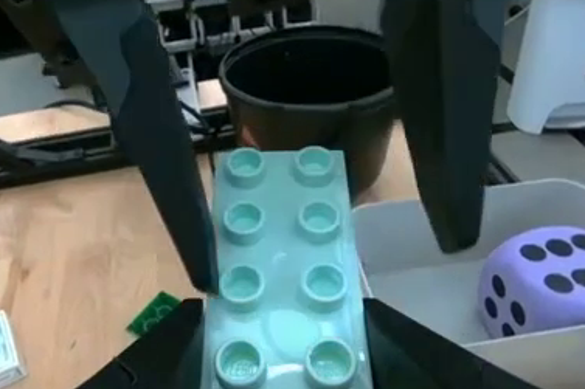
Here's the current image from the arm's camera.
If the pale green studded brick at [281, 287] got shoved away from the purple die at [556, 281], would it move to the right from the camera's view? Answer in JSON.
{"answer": "no"}

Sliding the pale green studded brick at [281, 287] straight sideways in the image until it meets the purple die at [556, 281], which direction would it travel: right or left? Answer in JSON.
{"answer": "right"}

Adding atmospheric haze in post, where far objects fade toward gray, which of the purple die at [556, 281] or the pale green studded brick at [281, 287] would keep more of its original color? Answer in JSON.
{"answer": "the pale green studded brick"}

